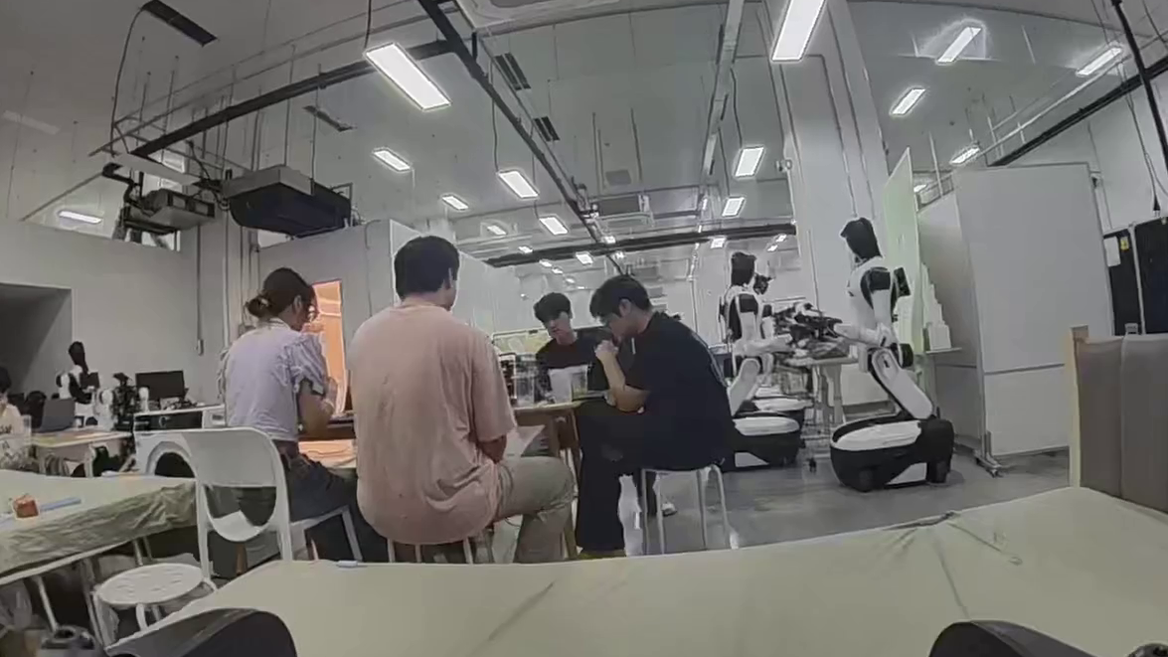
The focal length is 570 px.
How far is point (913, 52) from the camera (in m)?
6.030
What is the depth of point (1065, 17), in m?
5.204
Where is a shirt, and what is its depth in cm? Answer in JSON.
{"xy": [429, 392], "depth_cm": 151.6}
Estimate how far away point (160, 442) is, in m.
2.176
